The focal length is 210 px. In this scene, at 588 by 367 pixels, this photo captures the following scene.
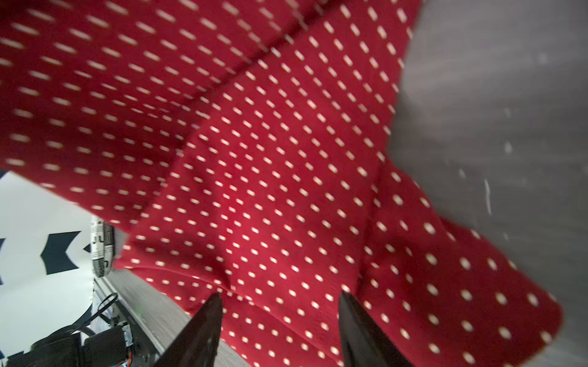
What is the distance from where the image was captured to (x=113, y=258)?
1.597ft

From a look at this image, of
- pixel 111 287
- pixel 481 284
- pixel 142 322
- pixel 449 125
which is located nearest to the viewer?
pixel 481 284

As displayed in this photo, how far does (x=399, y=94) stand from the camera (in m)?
0.13

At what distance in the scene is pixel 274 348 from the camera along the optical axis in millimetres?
154

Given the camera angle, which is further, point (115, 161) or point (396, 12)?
point (115, 161)

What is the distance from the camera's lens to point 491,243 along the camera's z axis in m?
0.11

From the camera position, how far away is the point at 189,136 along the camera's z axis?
7.00 inches

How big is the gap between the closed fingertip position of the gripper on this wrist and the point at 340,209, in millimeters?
66

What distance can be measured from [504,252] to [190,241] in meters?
0.20

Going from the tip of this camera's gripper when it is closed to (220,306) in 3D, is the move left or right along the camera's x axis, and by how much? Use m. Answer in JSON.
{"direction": "left", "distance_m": 0.026}

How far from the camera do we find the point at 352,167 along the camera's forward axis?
132 mm

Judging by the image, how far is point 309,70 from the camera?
140 millimetres

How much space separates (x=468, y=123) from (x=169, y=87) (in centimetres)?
19.1

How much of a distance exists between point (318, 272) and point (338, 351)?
4.8cm

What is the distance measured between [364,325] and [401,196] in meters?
0.07

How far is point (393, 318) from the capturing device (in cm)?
11.4

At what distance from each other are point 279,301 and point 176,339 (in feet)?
0.32

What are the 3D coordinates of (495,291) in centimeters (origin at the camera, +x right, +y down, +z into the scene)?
(9.7, 4.5, 9.4)

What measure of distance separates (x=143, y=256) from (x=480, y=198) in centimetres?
22.5

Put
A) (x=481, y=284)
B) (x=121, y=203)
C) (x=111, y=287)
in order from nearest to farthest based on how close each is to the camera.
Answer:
1. (x=481, y=284)
2. (x=121, y=203)
3. (x=111, y=287)

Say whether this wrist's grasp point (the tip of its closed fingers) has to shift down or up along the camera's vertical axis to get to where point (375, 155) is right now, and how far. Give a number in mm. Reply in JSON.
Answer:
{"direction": "up", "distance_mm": 68}

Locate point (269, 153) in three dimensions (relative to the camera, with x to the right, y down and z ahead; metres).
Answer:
(-0.010, -0.023, 0.159)

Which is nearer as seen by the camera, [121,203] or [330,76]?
[330,76]

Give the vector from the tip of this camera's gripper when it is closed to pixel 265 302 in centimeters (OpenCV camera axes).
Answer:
(-1.2, 3.4, 6.3)

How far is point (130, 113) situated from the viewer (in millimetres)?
164

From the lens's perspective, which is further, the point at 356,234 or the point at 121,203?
the point at 121,203

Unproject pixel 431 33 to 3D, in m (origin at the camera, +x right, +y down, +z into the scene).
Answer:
(0.090, -0.086, 0.124)
